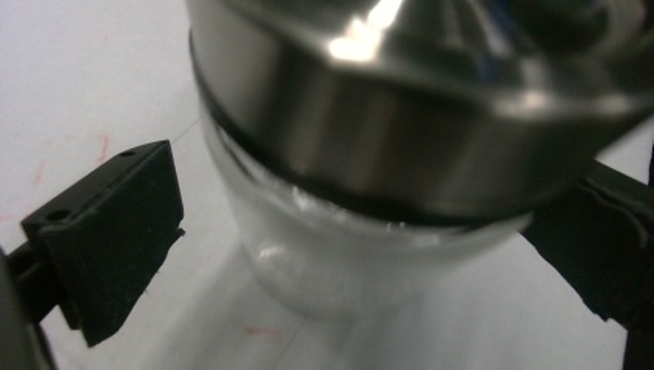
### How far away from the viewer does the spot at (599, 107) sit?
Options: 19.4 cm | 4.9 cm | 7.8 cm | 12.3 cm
19.4 cm

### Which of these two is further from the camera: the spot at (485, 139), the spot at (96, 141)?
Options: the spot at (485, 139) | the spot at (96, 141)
the spot at (485, 139)

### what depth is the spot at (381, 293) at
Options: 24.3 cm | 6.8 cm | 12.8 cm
12.8 cm

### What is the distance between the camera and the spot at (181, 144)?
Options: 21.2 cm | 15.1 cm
15.1 cm

